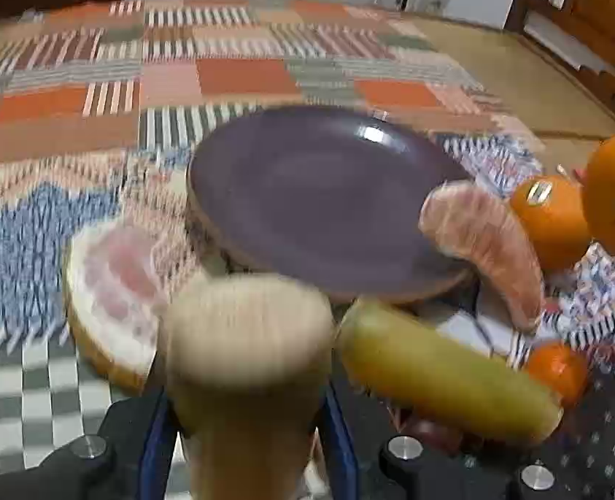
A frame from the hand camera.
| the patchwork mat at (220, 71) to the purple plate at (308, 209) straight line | 64 cm. |
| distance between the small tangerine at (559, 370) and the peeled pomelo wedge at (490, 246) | 8 cm. |
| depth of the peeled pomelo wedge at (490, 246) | 24 cm. |
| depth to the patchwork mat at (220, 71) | 81 cm. |
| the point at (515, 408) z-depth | 17 cm. |
